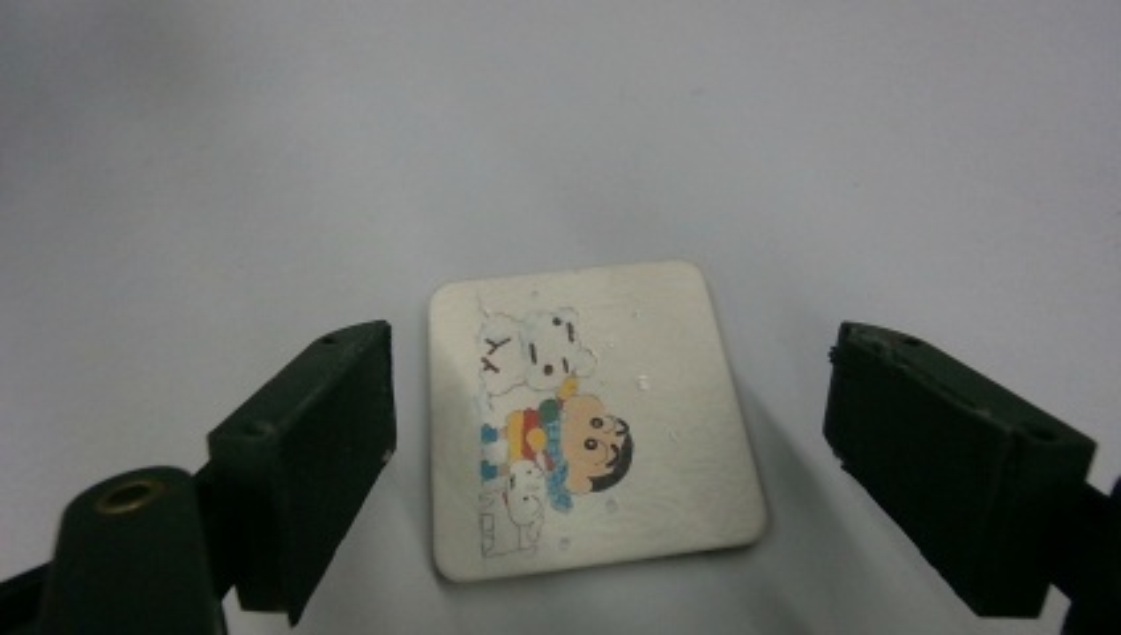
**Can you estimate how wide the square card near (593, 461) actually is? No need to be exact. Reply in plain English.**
The true width of the square card near (593, 461) is 6 centimeters.

